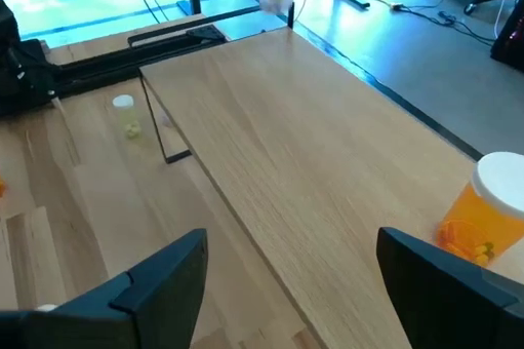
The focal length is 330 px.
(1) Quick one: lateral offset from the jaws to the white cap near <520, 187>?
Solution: Estimate: 4.9 inches to the right.
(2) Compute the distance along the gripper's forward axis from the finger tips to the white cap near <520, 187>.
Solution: 2.6 inches in the pointing direction.
